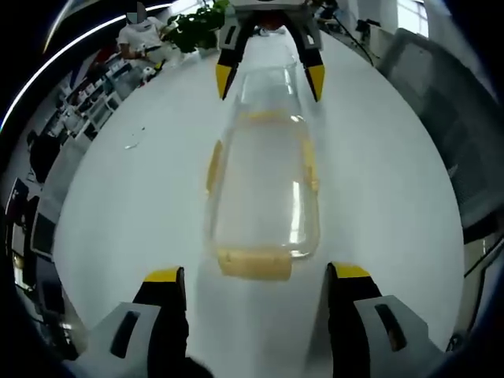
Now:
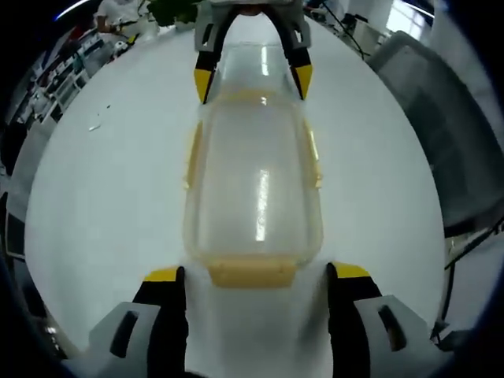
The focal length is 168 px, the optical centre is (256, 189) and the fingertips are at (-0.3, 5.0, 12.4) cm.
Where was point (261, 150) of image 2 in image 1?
[271, 161]
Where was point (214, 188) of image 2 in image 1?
[230, 193]
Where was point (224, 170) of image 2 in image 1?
[240, 178]
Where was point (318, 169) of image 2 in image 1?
[314, 175]
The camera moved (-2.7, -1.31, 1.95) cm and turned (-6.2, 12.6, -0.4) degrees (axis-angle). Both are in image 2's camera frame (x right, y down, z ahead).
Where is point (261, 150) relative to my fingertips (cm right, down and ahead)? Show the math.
Same point in image 1: (271, 161)
Lens distortion: small
Without the rotation = (271, 161) rotated by (6.2, -12.6, 0.4) degrees = (234, 142)
Shift in x = 234 - 261 = -27 px
Pixels from centre = 234 - 256 = -22 px
Depth = (focal length * move right - pixels from centre * move ahead) / shift = (168 * (-2.7) - (-22) * 1.95) / (-27) = (-453.6 - (-42.9)) / (-27) = -410.7 / (-27) = 15.2 cm
Right of the camera = (x - centre x) * depth / focal length = (261 - 256) * 15.2 / 168 = 0.5 cm
Down from the camera = (y - centre y) * depth / focal length = (150 - 189) * 15.2 / 168 = -3.5 cm
From the fingertips = (right, down, depth) - fingertips = (0.5, -3.5, 15.2) - (-0.3, 5.0, 12.4) = (0.8, -8.5, 2.8) cm
Between the fingers? no
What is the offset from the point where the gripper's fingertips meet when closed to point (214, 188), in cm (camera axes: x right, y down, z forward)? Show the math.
Same point in image 1: (230, 193)
Lens distortion: small
Without the rotation = (230, 193) rotated by (6.2, -12.6, 0.4) degrees = (190, 174)
Shift in x = 190 - 214 = -24 px
Pixels from centre = 190 - 256 = -66 px
Depth = (focal length * move right - pixels from centre * move ahead) / shift = (168 * (-2.7) - (-66) * 1.95) / (-24) = (-453.6 - (-128.7)) / (-24) = -324.9 / (-24) = 13.5 cm
Right of the camera = (x - centre x) * depth / focal length = (214 - 256) * 13.5 / 168 = -3.4 cm
Down from the camera = (y - centre y) * depth / focal length = (188 - 189) * 13.5 / 168 = -0.1 cm
From the fingertips = (right, down, depth) - fingertips = (-3.4, -0.1, 13.5) - (-0.3, 5.0, 12.4) = (-3.1, -5.1, 1.1) cm
Between the fingers? no
